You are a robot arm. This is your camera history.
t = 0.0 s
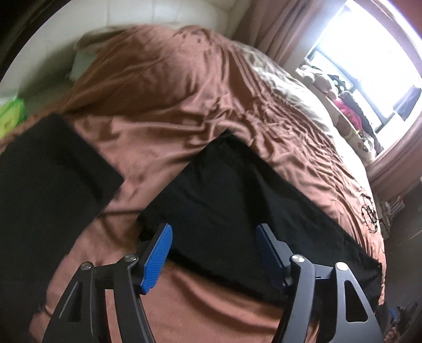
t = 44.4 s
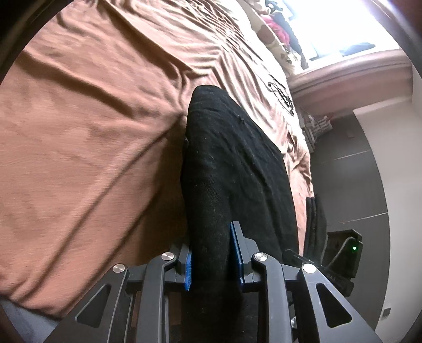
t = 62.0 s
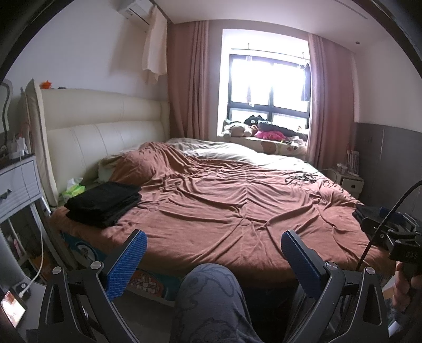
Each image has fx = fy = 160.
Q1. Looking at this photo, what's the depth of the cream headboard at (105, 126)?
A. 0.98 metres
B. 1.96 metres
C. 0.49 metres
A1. A. 0.98 metres

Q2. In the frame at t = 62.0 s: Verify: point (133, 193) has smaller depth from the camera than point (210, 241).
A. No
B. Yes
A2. A. No

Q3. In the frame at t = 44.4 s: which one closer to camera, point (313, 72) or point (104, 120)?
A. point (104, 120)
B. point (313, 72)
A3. A. point (104, 120)

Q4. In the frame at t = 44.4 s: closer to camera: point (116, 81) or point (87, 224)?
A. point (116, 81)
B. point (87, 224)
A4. B. point (87, 224)

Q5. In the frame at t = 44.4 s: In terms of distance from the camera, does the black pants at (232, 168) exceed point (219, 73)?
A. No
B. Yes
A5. A. No

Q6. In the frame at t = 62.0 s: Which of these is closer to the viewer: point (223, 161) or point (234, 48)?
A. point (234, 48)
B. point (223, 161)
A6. B. point (223, 161)

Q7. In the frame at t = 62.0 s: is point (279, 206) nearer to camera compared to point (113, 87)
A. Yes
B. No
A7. A. Yes

